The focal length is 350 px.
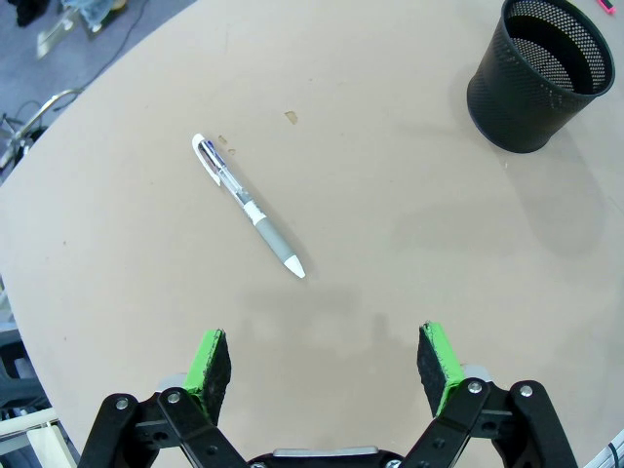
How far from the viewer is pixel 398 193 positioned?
0.807 feet

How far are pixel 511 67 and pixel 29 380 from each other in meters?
1.533

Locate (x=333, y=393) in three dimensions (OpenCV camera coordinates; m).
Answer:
(0.016, 0.110, 0.236)

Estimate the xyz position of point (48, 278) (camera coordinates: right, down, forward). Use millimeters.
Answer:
(-264, 39, 284)

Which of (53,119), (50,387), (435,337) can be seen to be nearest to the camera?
(435,337)

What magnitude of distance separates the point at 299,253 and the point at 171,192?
119 millimetres

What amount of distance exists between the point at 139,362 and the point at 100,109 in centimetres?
24.6

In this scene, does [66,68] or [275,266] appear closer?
[275,266]

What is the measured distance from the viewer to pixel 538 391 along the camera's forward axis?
0.085 metres

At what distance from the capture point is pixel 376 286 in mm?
241

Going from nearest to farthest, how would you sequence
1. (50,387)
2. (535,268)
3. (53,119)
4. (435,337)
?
(435,337) → (535,268) → (50,387) → (53,119)

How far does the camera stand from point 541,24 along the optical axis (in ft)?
0.556

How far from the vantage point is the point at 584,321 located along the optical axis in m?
0.213

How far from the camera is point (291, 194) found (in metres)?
0.257

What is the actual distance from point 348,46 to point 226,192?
0.159 metres

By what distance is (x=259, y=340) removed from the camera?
24.8 cm

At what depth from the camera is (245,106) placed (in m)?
0.271

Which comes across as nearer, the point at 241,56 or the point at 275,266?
the point at 275,266

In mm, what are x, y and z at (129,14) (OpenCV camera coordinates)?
(-962, -1186, 1416)

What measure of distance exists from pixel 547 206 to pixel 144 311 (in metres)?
0.330

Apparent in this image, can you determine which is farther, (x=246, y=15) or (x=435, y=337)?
(x=246, y=15)

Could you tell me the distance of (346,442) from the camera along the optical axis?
230 mm

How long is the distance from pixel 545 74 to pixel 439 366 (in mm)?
230
